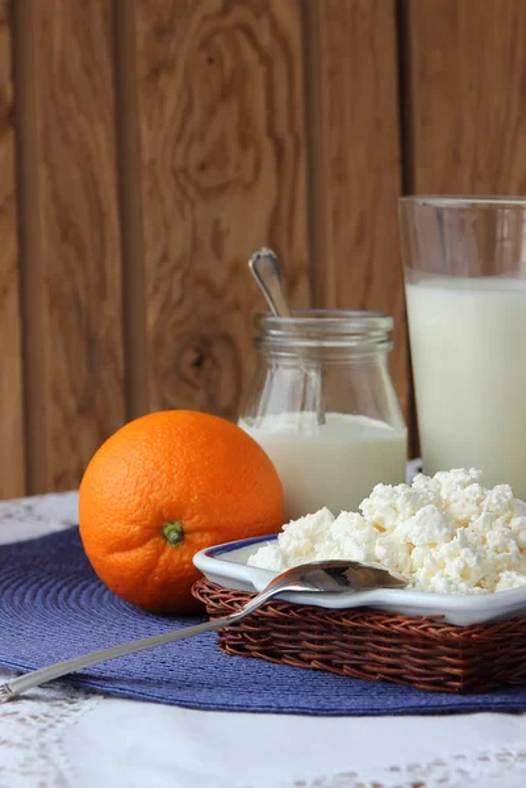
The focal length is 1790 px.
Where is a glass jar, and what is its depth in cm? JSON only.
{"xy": [328, 407], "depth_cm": 76.7}
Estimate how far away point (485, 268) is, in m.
0.757
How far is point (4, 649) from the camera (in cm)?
63.6
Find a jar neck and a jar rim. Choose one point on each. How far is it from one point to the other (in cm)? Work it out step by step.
Jar neck: at (324, 335), depth: about 76.5 cm
Jar rim: at (326, 322), depth: about 76.3 cm
Gap in the image plane: about 0.6 cm
Depth gap = 76.5 - 76.3 = 0.2 cm
Total distance = sqrt(gap in the image plane^2 + depth gap^2) = sqrt(0.6^2 + 0.2^2) = 0.6 cm
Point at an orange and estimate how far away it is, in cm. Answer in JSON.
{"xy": [171, 502], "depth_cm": 67.6}
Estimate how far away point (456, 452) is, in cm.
77.6
